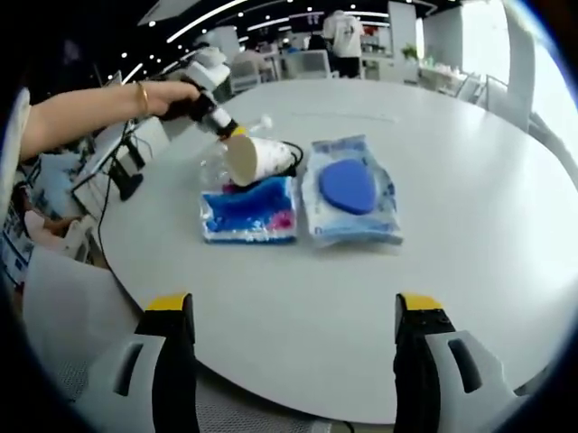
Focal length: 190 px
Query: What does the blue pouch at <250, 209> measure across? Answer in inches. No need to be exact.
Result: 3 inches
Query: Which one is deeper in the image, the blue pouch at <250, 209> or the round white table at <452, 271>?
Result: the blue pouch
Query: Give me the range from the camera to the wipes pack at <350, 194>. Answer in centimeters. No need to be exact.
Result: 24 centimeters
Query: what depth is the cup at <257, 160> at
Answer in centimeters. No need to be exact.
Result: 23 centimeters
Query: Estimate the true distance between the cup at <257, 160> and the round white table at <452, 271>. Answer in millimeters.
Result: 272 millimeters
